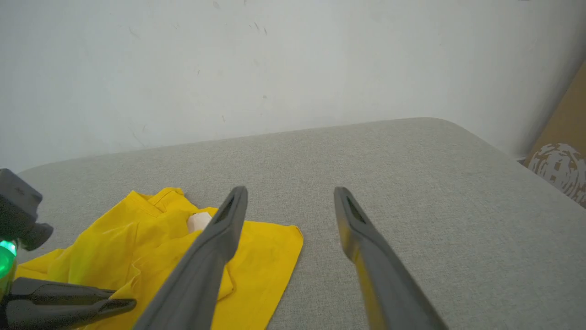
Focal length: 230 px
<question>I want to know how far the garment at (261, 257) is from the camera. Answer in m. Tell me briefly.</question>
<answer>The scene depth at the garment at (261, 257) is 0.241 m.</answer>
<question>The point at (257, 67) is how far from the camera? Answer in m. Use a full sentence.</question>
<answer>From where the picture was taken, the point at (257, 67) is about 0.558 m away.</answer>
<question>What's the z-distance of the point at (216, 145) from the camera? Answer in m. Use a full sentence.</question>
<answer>Relative to the camera, the point at (216, 145) sits at a depth of 0.480 m.</answer>
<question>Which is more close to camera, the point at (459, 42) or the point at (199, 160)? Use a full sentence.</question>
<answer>Of the point at (459, 42) and the point at (199, 160), nearest the camera position is the point at (199, 160).</answer>
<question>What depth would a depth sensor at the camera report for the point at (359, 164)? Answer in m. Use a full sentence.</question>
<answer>Relative to the camera, the point at (359, 164) sits at a depth of 0.370 m.</answer>
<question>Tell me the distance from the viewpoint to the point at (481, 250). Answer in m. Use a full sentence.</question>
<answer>The distance between the camera and the point at (481, 250) comes out to 0.231 m.</answer>
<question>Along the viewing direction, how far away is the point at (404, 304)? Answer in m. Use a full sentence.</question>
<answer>From where the picture was taken, the point at (404, 304) is about 0.056 m away.</answer>
